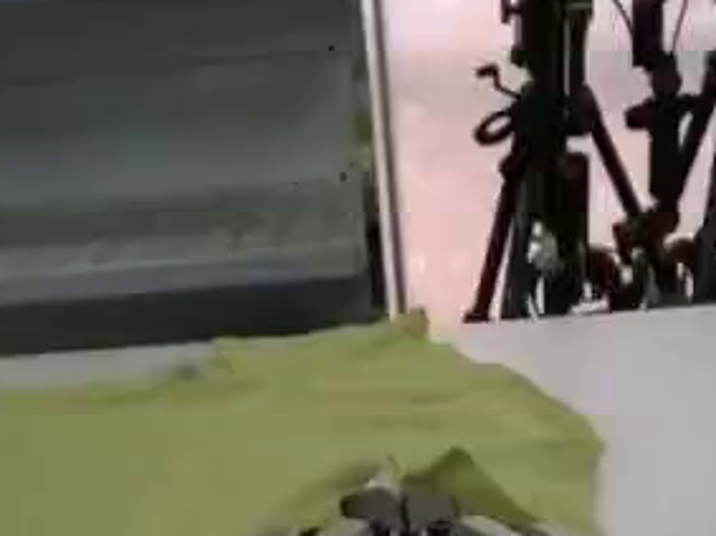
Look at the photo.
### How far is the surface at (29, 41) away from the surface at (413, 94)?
Approximately 60.5 centimeters

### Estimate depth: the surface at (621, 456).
Approximately 40.5 centimeters

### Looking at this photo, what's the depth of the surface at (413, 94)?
Approximately 134.5 centimeters

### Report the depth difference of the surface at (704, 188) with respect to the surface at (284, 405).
Approximately 65.4 centimeters

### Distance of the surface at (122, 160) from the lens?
Approximately 138.3 centimeters

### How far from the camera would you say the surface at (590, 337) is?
Approximately 54.9 centimeters

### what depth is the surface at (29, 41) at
Approximately 134.1 centimeters

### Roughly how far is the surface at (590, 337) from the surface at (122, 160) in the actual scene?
Approximately 101.5 centimeters

